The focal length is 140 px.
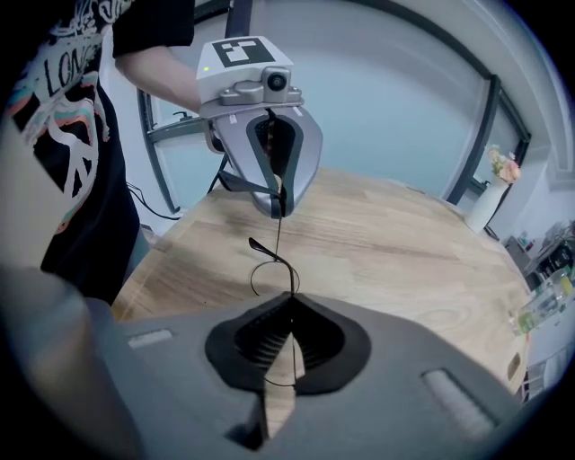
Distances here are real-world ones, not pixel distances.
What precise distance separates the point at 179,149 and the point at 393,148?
1556 millimetres

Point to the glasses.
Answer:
(272, 261)

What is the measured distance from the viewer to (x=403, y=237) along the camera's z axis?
0.749 feet

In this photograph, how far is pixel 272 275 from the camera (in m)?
0.16

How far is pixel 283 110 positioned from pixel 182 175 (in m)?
1.29

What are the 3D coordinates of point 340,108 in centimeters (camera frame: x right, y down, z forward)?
(28.8, -68.6, 61.1)

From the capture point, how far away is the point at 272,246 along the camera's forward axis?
189 mm

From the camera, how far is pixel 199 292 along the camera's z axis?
12.8 centimetres

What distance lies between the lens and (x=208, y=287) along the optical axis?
134 millimetres

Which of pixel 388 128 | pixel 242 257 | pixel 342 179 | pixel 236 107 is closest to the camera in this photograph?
pixel 236 107

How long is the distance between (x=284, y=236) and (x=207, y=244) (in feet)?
0.37

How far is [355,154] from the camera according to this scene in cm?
76.9

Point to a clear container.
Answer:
[541,307]

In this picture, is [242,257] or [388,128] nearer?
[242,257]

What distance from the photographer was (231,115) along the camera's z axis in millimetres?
99

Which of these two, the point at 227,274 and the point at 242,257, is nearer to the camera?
the point at 227,274

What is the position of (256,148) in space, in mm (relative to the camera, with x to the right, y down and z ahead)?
(-26, -62, 97)

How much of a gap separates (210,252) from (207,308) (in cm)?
7.6

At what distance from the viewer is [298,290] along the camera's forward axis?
0.14m
